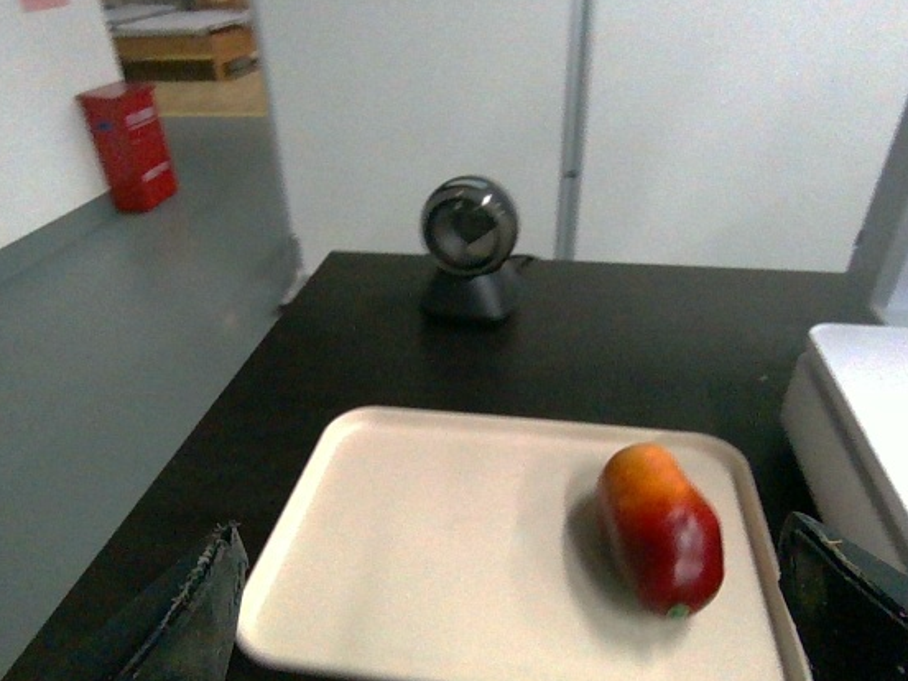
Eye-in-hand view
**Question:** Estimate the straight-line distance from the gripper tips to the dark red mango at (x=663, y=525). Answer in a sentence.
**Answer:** The dark red mango at (x=663, y=525) is located 27.8 centimetres from the end effector's fingertips.

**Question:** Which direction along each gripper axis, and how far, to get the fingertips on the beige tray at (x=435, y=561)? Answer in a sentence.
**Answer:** The three-part move needed to put the fingertips on the beige tray at (x=435, y=561) is 1.7 centimetres to the left, 22.8 centimetres down and 22.5 centimetres forward.

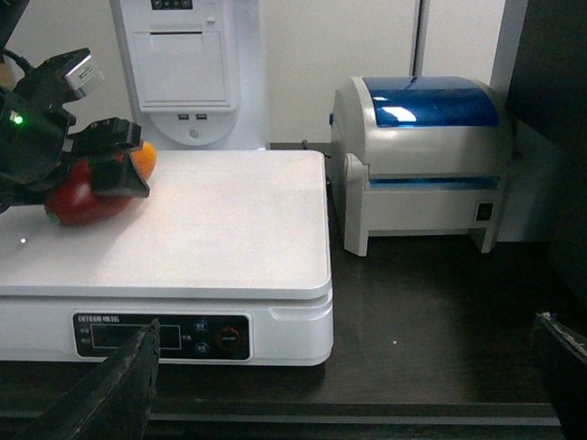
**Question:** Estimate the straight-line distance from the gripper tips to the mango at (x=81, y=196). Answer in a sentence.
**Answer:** The mango at (x=81, y=196) is located 33.3 centimetres from the end effector's fingertips.

